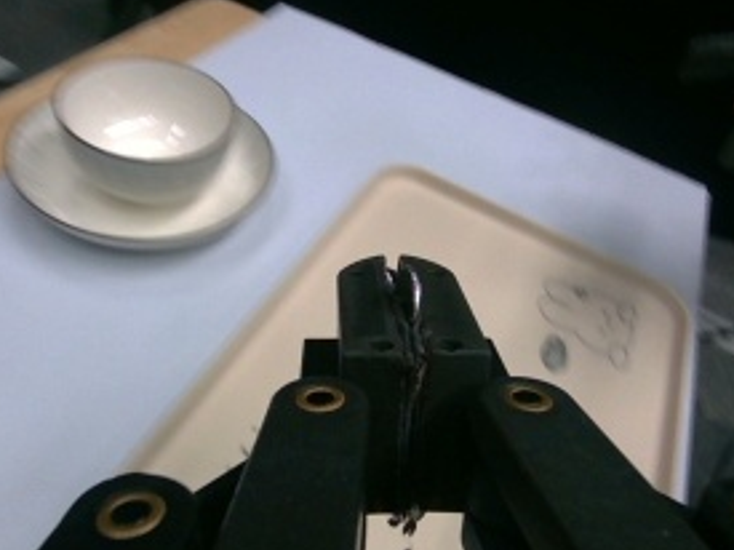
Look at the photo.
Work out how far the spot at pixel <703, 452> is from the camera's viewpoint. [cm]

43.6 cm

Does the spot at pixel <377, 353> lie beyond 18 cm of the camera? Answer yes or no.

No

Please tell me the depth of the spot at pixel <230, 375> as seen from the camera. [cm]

33.0 cm

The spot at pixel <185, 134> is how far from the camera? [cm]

41.1 cm

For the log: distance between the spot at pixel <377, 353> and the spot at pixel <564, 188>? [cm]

50.5 cm

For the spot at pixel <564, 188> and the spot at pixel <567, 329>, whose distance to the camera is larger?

The spot at pixel <564, 188>

